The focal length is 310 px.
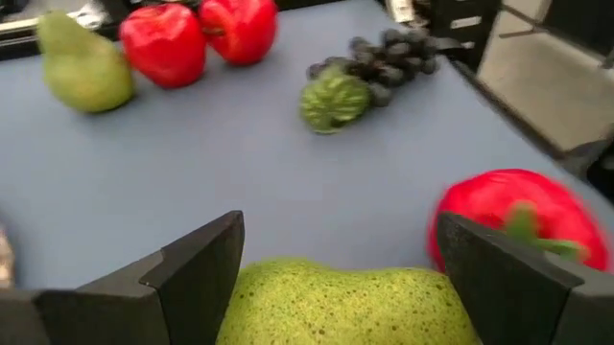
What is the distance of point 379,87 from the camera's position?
241 millimetres

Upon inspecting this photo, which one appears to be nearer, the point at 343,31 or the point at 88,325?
the point at 88,325

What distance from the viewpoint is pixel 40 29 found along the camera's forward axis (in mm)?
246

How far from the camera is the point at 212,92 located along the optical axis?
28.2cm

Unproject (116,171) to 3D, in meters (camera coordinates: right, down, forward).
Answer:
(-0.143, -0.003, 0.228)

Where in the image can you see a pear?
(350, 307)

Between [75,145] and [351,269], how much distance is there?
9.58 inches

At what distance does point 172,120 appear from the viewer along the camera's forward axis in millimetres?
261

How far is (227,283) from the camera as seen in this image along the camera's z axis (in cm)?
9.3

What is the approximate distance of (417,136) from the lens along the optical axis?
0.222 meters

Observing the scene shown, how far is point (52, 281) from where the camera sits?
170 millimetres

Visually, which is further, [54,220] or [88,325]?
[54,220]

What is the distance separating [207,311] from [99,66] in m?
0.272

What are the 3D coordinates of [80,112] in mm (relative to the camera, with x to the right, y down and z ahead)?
(-211, -58, 282)

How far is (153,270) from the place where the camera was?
6.5 centimetres

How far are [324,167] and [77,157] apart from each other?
195 mm

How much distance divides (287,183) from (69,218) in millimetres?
144

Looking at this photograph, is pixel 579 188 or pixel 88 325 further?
pixel 579 188
